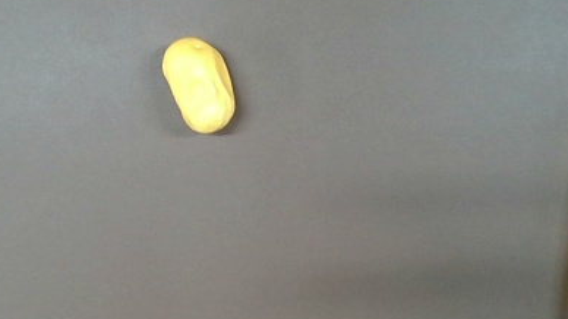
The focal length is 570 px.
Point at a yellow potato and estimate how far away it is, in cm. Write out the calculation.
Position in the image: (196, 75)
Edges: (182, 39), (220, 128)
Size in the image = sqrt((220 - 182)**2 + (128 - 39)**2) = 97 px
Physical size ~ 8.6 cm
Depth = focal length * physical size / size in the image = 570 * 8.6 / 97 = 50.5 cm
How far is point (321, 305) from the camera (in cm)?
61.2
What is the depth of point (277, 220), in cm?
59.6
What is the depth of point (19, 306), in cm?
63.8
